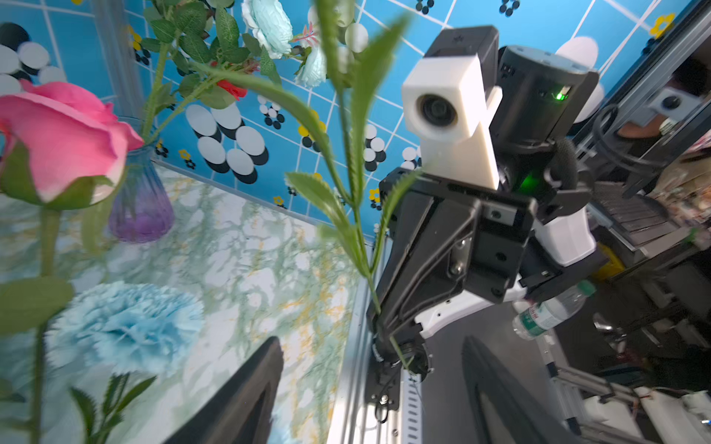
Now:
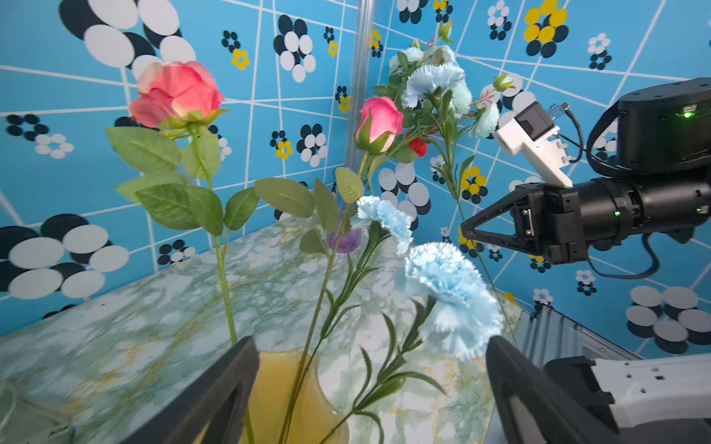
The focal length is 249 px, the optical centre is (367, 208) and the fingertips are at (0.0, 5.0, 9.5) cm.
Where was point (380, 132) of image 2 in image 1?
[68, 180]
